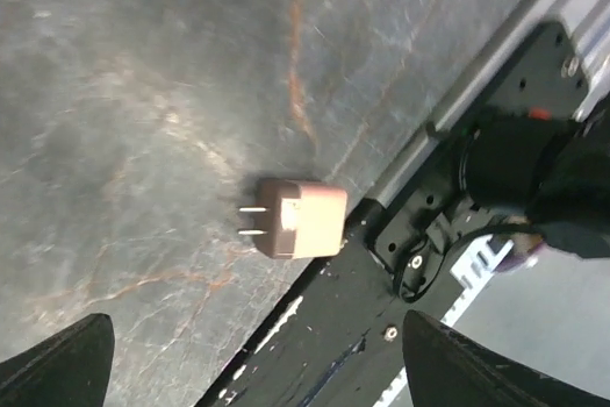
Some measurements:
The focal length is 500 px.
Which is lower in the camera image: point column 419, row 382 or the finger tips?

In the camera image, point column 419, row 382 appears lower than the finger tips.

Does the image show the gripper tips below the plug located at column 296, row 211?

Yes.

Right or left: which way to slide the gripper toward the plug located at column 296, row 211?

The lateral correction needed for the plug located at column 296, row 211 is to the right.

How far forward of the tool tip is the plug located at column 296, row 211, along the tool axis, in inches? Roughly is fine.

Looking down the gripper's axis, the fingertips are behind the plug located at column 296, row 211 by 4 in.

